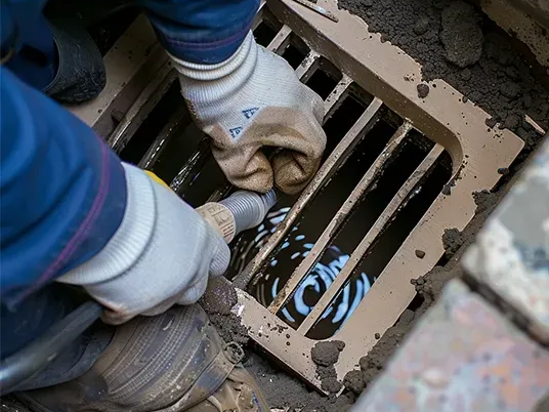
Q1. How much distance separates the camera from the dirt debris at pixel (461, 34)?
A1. 121.9 centimetres

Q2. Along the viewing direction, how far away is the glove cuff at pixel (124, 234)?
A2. 98.6 centimetres

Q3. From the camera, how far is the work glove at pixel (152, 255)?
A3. 100.3 centimetres

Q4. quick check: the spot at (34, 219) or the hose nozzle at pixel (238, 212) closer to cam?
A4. The spot at (34, 219)

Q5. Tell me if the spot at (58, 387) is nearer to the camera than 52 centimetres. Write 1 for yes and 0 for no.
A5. 0

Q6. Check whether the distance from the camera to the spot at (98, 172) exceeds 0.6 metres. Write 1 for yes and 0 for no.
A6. 1

